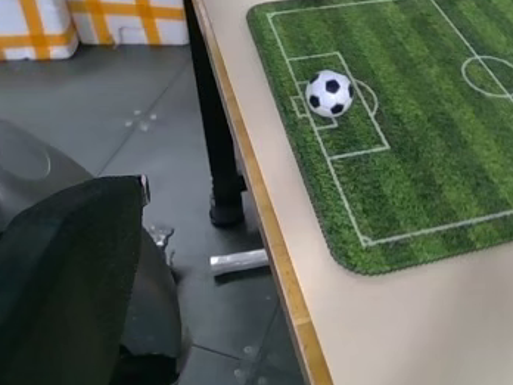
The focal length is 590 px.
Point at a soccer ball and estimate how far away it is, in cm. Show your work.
Location: (327, 95)
Opposite edges: (307, 87), (351, 102)
Apparent size = sqrt((351 - 307)**2 + (102 - 87)**2) = 46 px
True size ~ 2.2 cm
Depth = focal length * true size / apparent size = 590 * 2.2 / 46 = 28.2 cm
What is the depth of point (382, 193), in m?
0.243
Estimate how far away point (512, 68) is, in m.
0.310
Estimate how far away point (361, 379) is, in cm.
18.7
